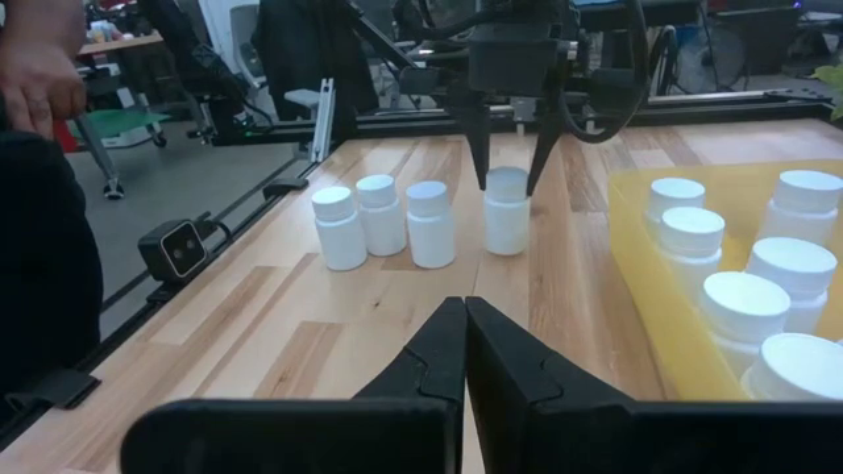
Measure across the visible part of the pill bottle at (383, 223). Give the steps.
Real size ≈ 7.7 cm
Edge pixels: (374, 175), (390, 255)
Apparent size = √((390 - 374)² + (255 - 175)²) = 82 px
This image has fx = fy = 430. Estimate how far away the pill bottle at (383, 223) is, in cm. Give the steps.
Distance = focal length × real size / apparent size = 430 × 7.7 / 82 = 40.4 cm
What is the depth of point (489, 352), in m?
0.078
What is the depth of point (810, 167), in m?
0.340
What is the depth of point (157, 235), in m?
0.387
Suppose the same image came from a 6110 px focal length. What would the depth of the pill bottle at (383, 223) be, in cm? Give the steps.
Distance = focal length × real size / apparent size = 6110 × 7.7 / 82 = 573.7 cm
